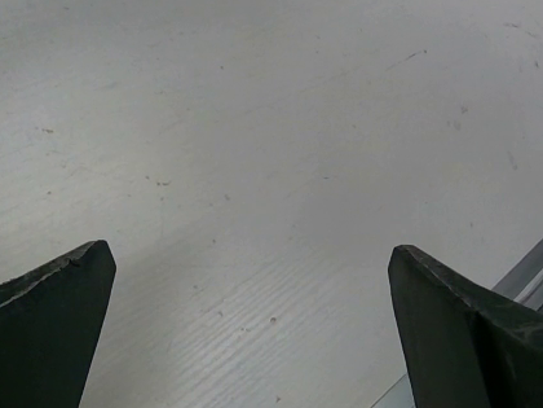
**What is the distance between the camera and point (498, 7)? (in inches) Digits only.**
15.6

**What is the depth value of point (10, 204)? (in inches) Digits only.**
8.5

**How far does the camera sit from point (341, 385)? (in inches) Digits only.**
10.5

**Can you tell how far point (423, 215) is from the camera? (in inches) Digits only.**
12.5

